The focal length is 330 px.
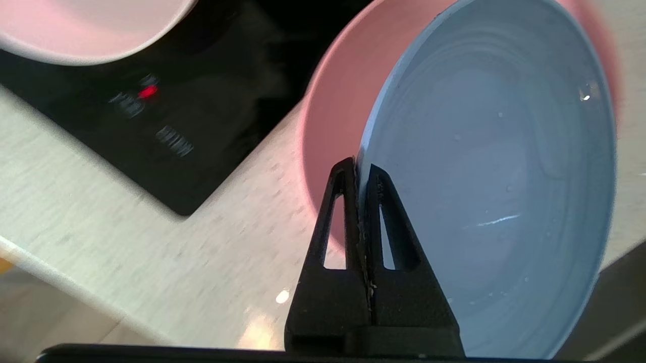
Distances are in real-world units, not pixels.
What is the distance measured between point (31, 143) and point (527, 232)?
0.305 m

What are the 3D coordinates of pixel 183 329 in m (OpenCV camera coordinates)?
(-0.113, 0.116, 0.262)

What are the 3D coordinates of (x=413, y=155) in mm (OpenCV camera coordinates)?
(44, -15, 160)

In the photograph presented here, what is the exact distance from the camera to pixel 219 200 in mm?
225

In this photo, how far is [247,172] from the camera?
0.722 feet

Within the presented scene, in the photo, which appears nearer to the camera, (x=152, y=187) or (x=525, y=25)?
(x=525, y=25)

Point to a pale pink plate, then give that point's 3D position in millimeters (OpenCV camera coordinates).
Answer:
(91, 25), at (-119, -82, 166)

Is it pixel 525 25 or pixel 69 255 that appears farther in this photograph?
pixel 69 255

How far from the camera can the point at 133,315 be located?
0.250m

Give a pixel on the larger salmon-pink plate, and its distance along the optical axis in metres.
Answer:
[333, 116], 0.199 metres

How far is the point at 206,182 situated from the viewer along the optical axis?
0.217 m

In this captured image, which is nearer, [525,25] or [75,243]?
[525,25]

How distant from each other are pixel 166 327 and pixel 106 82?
0.187m

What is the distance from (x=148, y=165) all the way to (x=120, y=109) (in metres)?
0.037

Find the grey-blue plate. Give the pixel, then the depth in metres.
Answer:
(497, 191), 0.186 metres

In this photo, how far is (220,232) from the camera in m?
0.234

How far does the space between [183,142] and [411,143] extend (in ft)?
0.456

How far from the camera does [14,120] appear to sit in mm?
191

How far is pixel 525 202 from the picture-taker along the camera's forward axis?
195 millimetres

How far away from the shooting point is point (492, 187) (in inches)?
7.27
